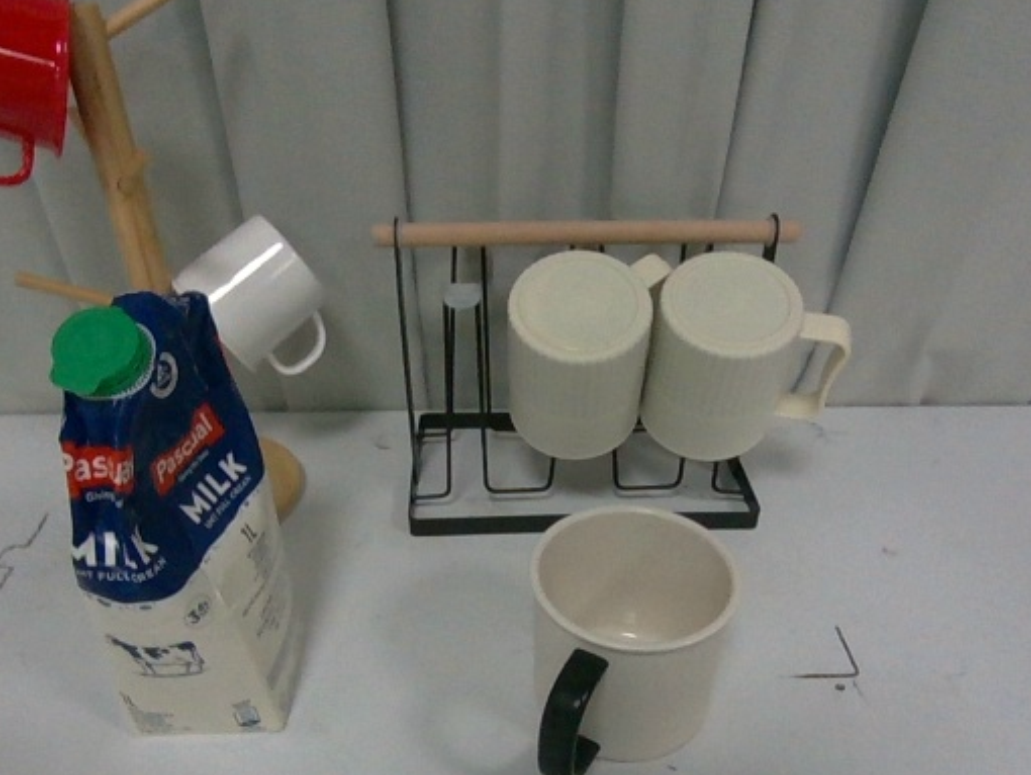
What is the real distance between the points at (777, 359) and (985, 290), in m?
0.25
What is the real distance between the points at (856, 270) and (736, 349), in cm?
19.0
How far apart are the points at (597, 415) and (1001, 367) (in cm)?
36.3
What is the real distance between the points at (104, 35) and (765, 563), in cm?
45.1
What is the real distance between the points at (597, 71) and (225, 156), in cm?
23.4
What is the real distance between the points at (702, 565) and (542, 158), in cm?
27.2
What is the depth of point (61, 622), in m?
0.48
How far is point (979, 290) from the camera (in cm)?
55.4
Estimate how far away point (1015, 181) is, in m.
0.52
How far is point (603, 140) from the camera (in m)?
0.50
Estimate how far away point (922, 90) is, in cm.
46.9
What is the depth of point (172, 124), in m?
0.47
